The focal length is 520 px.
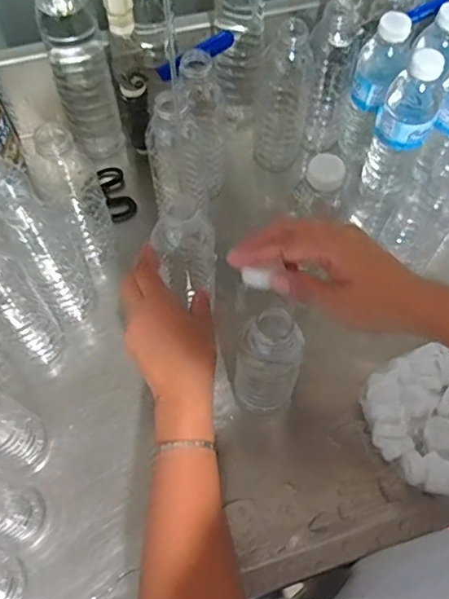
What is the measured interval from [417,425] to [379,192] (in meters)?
0.303

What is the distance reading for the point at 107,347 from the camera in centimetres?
59.0

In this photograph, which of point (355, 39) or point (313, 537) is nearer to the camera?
point (313, 537)

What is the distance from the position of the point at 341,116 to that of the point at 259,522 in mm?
483

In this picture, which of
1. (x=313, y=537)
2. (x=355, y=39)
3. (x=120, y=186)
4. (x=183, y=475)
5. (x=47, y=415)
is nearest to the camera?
(x=183, y=475)

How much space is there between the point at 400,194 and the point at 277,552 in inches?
17.31

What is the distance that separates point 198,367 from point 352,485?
200 millimetres

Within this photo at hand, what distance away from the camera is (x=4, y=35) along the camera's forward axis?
701 millimetres

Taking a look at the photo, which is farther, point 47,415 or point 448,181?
point 448,181

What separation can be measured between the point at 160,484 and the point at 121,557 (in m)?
0.145

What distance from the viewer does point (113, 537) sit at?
18.74 inches

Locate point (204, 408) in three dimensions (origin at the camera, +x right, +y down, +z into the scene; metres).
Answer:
(-0.016, 0.088, 0.411)

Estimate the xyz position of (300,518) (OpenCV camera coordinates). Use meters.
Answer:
(0.072, 0.210, 0.480)

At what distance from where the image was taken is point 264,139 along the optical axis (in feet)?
2.221

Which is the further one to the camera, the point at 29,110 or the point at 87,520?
the point at 29,110

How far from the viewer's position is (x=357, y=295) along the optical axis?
14.10 inches

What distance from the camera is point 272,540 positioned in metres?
0.469

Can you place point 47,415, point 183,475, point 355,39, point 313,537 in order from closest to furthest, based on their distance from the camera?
1. point 183,475
2. point 313,537
3. point 47,415
4. point 355,39

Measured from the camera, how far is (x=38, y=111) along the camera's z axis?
27.56 inches

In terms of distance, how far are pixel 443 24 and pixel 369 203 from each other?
0.651 feet

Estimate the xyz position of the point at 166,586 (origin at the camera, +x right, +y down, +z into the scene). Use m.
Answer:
(-0.039, 0.191, 0.333)

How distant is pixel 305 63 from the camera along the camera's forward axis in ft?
1.888

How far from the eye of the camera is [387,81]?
0.590 meters
